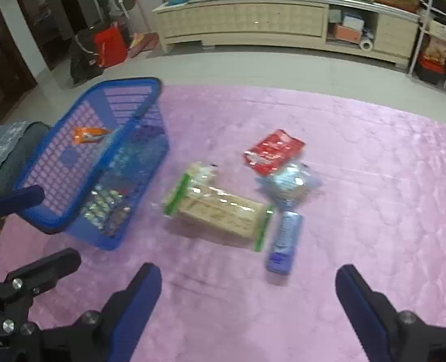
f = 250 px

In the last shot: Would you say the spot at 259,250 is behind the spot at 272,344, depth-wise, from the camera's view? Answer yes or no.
yes

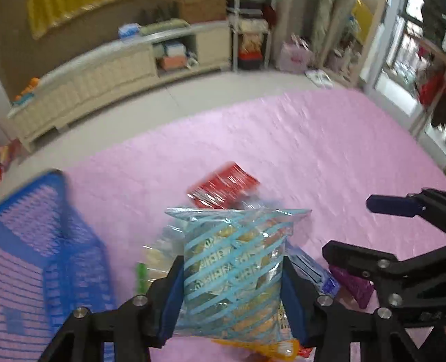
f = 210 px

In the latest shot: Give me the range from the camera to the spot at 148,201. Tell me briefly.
Approximately 23.2 centimetres.

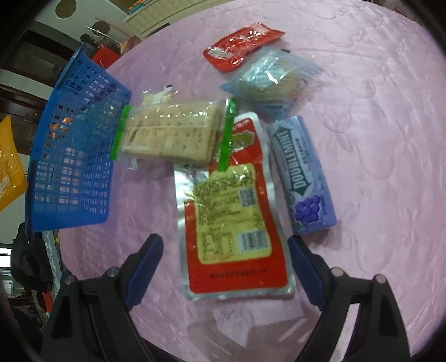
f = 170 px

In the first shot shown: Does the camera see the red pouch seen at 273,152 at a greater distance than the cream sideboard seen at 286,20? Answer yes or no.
no

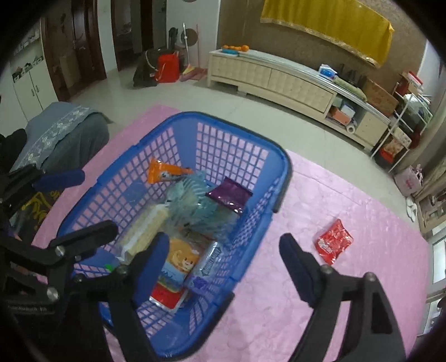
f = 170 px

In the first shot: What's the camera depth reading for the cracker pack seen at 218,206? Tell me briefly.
Looks like 28.7 centimetres.

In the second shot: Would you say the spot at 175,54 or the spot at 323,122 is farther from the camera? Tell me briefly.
The spot at 175,54 sits farther back.

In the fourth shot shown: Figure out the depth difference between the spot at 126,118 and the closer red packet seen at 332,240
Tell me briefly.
Roughly 76.2 centimetres farther from the camera.

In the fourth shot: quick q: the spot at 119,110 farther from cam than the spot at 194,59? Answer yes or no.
no

